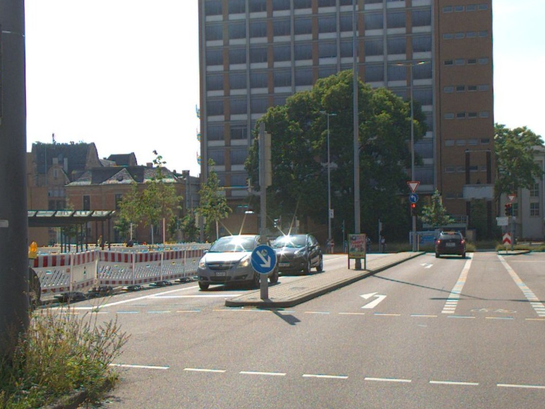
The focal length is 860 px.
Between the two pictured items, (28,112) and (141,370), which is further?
(141,370)

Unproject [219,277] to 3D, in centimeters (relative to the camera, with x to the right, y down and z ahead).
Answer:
(-145, 190, 2356)

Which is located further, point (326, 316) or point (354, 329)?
point (326, 316)

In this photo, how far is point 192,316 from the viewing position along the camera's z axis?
1574cm

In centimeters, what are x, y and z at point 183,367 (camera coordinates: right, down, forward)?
(-102, 179, 981)

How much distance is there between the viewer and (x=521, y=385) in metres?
8.80

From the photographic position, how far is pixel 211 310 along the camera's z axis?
16896mm

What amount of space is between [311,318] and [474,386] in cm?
673

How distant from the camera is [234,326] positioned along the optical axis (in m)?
14.0

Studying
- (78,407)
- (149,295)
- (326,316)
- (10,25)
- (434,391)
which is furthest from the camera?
(149,295)

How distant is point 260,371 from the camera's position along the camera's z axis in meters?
9.62

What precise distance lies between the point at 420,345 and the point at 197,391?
4467 mm

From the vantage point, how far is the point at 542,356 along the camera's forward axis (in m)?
11.0

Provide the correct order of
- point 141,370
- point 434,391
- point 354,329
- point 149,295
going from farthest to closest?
1. point 149,295
2. point 354,329
3. point 141,370
4. point 434,391

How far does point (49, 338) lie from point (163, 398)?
119cm

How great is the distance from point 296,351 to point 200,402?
357 cm

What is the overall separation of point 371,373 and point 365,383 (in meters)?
0.76

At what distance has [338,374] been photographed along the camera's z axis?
367 inches

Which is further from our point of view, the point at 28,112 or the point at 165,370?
the point at 165,370

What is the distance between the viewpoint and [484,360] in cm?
1045

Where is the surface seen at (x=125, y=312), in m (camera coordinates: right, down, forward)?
(-3.00, 2.10, 17.42)

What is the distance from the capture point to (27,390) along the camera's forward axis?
7.20 meters

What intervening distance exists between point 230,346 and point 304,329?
8.14ft
